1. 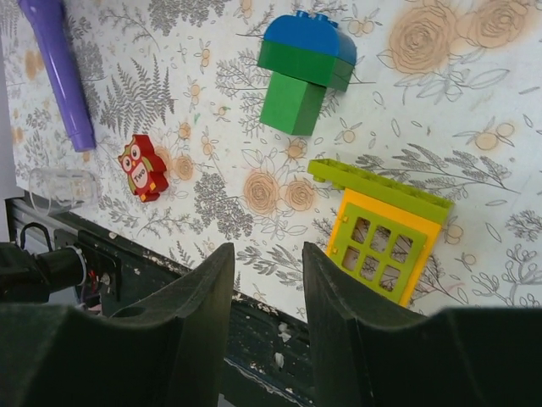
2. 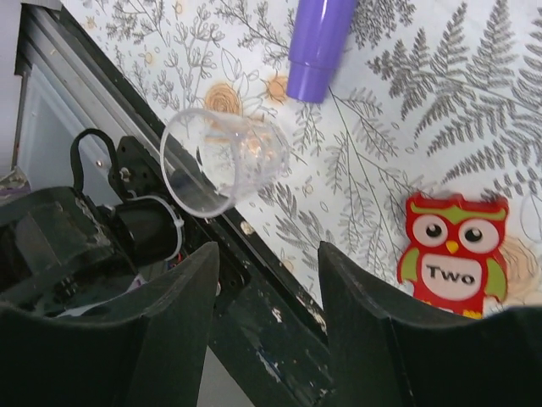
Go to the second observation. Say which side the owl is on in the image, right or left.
Right.
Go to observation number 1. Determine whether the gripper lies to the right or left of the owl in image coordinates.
Right.
